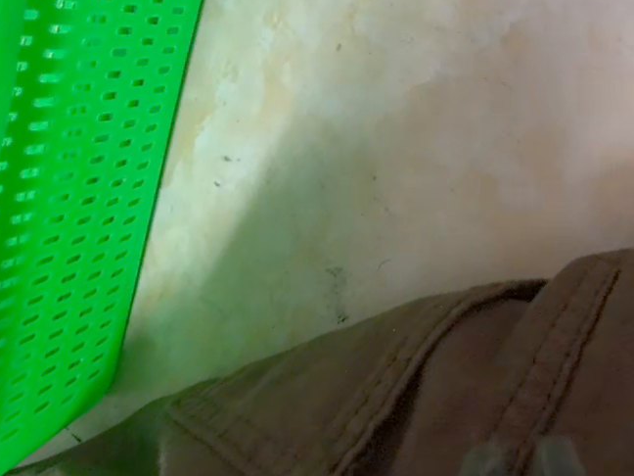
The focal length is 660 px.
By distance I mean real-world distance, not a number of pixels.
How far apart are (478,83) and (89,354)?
0.633ft

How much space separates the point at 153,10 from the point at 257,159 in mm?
64

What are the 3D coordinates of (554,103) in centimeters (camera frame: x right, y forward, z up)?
(7.7, 20.2, 4.0)

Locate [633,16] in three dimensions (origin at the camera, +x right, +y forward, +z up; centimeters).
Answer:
(9.7, 18.1, 6.3)

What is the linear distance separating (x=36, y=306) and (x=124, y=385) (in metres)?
0.08

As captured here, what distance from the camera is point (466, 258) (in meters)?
0.23

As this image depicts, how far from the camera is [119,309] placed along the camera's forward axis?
1.053 feet

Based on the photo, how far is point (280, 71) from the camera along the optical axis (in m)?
0.27

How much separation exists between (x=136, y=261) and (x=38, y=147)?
0.09 m

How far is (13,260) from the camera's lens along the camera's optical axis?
0.828 ft

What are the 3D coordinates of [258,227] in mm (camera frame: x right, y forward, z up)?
(-20, 284, 5)

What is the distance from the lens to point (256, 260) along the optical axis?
0.29m

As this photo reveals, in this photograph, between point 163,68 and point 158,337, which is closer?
point 163,68

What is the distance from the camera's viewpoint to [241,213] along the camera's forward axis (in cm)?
28.9

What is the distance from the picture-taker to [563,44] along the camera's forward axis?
19.7cm

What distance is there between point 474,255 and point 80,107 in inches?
5.50

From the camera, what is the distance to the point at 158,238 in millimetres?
318

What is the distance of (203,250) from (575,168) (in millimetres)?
164

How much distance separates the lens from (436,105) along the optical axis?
0.23 m
